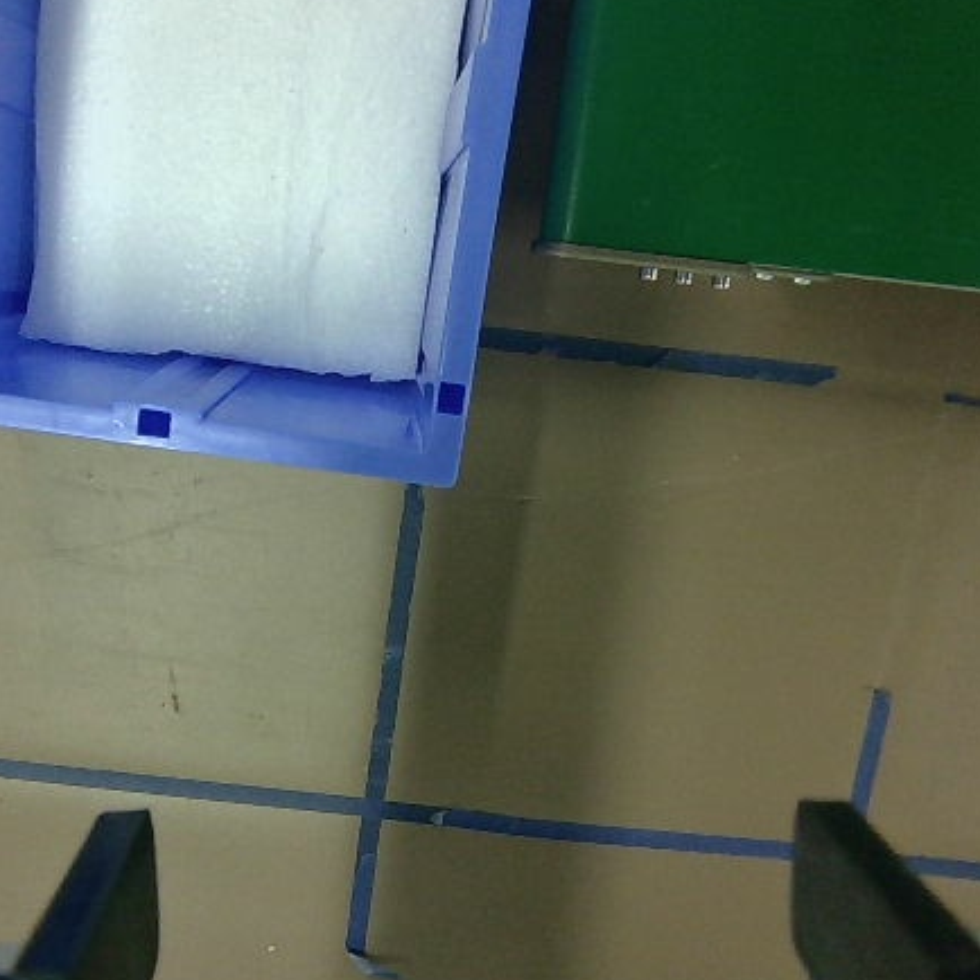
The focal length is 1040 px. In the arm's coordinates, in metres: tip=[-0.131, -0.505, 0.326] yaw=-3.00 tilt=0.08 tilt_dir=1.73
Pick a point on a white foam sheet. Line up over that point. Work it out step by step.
White foam sheet: at (247, 68)
Going straight down, the gripper lands at: (411, 451)
Gap right in the picture ≈ -0.065 m
Gap up in the picture ≈ 0.163 m
Picture right, in the arm's axes = (cos(yaw), sin(yaw)) = (cos(-3.00), sin(-3.00)) = (-0.990, -0.141)
Picture up, in the arm's axes = (-sin(yaw), cos(yaw)) = (0.141, -0.990)
Move = gap right * picture right + gap up * picture up = -0.065 * (-0.990, -0.141) + 0.163 * (0.141, -0.990) = (0.087, -0.152) m
New position = tip + move = (-0.131, -0.505) + (0.087, -0.152) = (-0.044, -0.657) m
Length of the move = sqrt(0.087^2 + (-0.152)^2) = 0.175 m
Lined up before the move (within 0.02 m)? 0.175 >= 0.02, so no
